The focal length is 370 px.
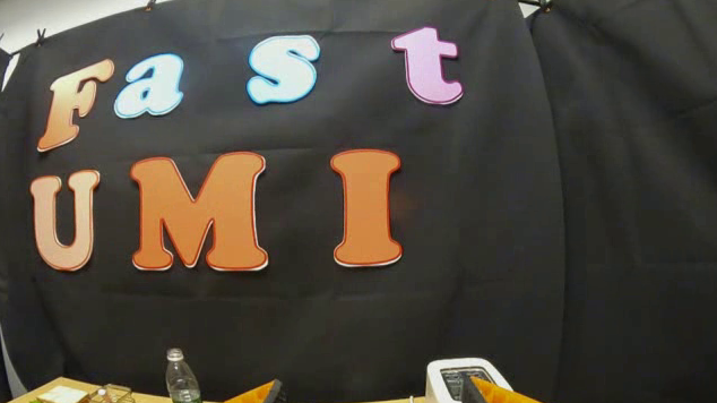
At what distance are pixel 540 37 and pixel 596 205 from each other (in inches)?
27.25

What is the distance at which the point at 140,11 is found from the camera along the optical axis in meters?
0.890

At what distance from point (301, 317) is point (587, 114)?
3.329ft

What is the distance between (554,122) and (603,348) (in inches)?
30.54

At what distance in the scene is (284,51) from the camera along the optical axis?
3.009ft

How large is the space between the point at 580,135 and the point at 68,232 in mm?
1519

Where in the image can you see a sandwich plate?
(61, 401)

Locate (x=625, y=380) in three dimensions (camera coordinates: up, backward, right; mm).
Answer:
(-507, -629, 689)

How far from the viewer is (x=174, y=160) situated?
2.784ft

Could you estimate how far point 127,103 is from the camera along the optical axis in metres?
0.859

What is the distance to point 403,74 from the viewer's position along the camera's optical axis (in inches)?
37.68

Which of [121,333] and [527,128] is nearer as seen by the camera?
[121,333]

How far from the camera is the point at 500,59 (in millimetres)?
1000

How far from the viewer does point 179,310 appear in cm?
81.1

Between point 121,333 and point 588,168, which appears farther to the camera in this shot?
point 588,168

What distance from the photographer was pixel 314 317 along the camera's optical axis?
85.8 centimetres

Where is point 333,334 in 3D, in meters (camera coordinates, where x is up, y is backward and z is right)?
(-0.377, -0.859, -0.066)

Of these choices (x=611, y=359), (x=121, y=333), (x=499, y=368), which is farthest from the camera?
(x=499, y=368)
